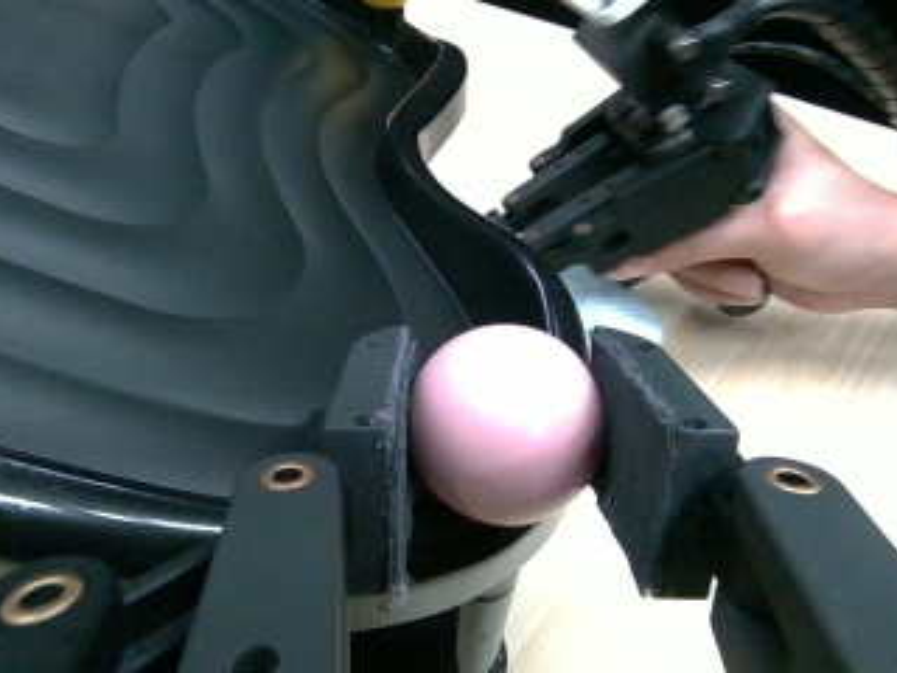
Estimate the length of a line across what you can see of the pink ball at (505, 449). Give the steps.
True size ≈ 3.0 cm
Edge pixels: (505, 326), (505, 525)
Size in the image = 525 − 326 = 199 px
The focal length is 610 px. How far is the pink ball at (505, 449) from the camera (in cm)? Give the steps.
Distance = focal length × true size ÷ size in the image = 610 × 3.0 ÷ 199 = 9.2 cm
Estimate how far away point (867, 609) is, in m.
0.051
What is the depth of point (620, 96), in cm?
24.5
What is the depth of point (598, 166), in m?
0.247
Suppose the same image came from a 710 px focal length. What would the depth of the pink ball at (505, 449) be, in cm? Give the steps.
Distance = focal length × true size ÷ size in the image = 710 × 3.0 ÷ 199 = 10.7 cm
